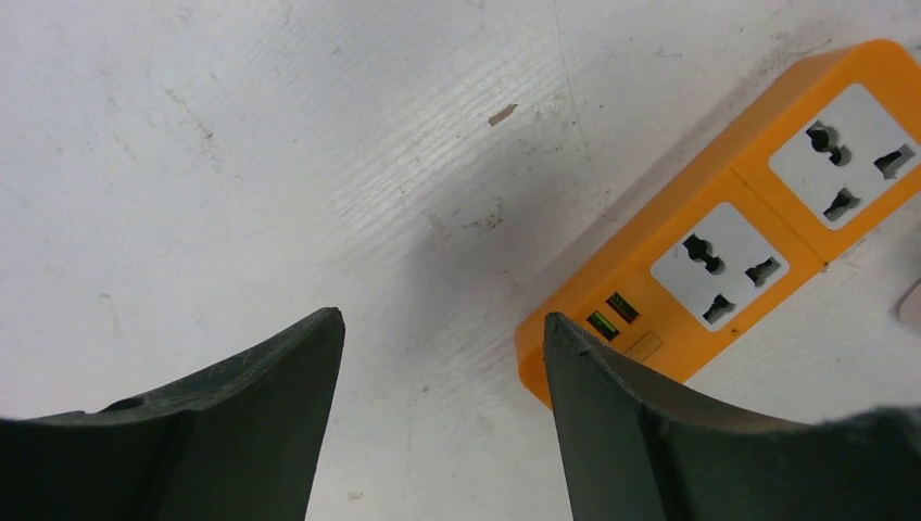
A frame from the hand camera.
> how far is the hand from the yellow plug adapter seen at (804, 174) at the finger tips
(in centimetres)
approx. 12.4 cm
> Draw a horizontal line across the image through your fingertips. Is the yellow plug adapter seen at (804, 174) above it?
yes
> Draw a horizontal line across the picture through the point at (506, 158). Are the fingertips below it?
yes
